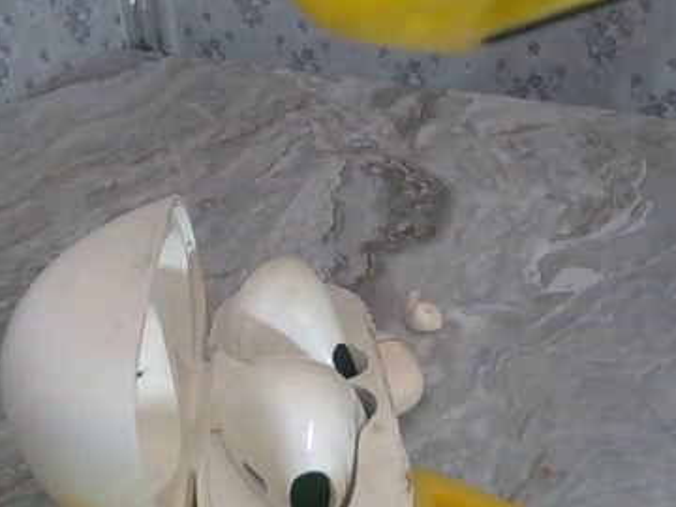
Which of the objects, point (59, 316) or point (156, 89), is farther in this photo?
point (156, 89)

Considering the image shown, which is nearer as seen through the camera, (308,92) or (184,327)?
(184,327)

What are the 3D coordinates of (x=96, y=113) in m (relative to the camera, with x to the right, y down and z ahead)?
(-0.207, -0.120, 0.613)

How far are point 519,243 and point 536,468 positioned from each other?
16.5 cm

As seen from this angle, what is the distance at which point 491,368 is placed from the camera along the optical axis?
357 millimetres

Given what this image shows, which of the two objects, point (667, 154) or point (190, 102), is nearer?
point (667, 154)

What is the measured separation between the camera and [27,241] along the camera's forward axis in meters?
0.456

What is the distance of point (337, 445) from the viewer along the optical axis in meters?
0.064

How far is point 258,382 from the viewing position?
0.218 ft

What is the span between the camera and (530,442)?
32.1 centimetres

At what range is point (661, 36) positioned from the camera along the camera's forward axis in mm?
574

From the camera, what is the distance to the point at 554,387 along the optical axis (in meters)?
0.346

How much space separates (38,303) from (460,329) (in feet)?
1.083

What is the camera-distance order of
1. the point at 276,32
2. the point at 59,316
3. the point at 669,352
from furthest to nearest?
the point at 276,32 > the point at 669,352 > the point at 59,316

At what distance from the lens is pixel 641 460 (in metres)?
0.312

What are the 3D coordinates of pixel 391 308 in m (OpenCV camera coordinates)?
(0.028, 0.029, 0.396)

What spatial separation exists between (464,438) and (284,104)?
370 mm

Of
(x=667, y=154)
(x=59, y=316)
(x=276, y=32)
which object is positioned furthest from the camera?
(x=276, y=32)

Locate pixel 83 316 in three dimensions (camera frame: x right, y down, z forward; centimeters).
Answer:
(-2.2, 0.5, 6.2)

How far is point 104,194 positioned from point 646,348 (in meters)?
0.350

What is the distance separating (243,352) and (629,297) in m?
0.365

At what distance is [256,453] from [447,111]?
55.2 centimetres

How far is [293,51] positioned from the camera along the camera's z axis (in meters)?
0.723
